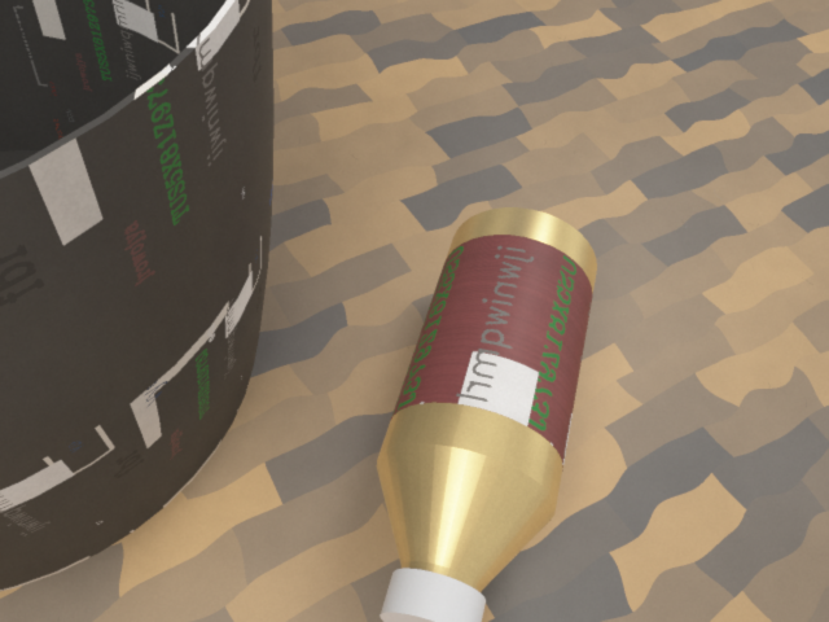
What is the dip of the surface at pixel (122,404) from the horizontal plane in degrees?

87

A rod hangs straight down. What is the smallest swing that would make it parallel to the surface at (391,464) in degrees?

20

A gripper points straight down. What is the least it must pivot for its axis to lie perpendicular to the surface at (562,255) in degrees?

21

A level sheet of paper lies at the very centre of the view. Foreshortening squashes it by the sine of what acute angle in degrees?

55

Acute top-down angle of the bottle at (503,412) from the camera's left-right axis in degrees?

74

